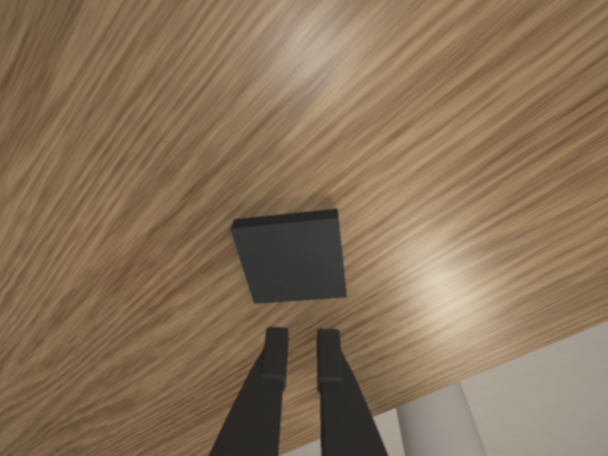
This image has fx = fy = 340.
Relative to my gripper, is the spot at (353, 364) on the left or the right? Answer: Relative to the end effector, the spot at (353, 364) falls on the right.
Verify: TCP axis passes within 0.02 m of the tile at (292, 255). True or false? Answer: false
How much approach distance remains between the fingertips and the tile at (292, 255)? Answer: Along the tool axis, the tile at (292, 255) sits beyond the tool tip by 7.7 cm.
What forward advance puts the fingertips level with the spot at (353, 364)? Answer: Depth-wise, along the approach, the spot at (353, 364) lies in front of the fingers by 8.6 cm.
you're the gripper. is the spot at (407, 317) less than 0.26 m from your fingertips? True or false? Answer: true
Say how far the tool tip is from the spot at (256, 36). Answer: The spot at (256, 36) lies roughly 11.7 cm from the fingertips.
